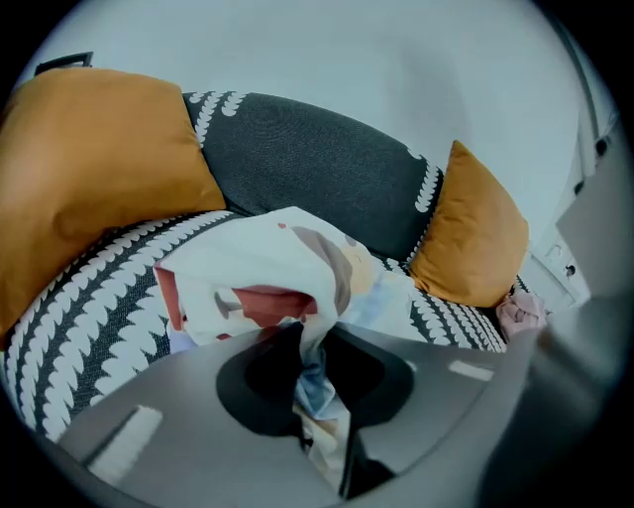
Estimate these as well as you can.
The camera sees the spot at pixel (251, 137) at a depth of 26.9 cm.
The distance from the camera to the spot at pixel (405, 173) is 30.9 cm.
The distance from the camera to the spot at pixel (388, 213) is 34.4 cm.
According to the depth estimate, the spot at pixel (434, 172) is 30.9 cm from the camera.
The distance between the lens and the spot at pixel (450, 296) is 28.3 cm.
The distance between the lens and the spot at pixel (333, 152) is 29.2 cm.
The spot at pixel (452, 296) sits 28.3 cm from the camera.
